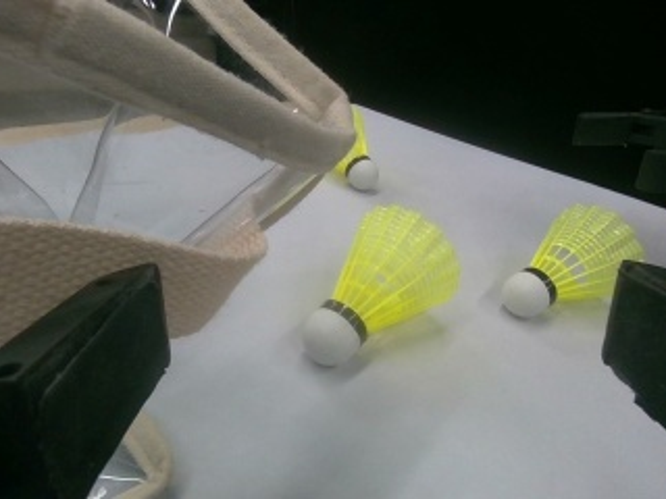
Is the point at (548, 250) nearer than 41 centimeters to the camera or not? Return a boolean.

true

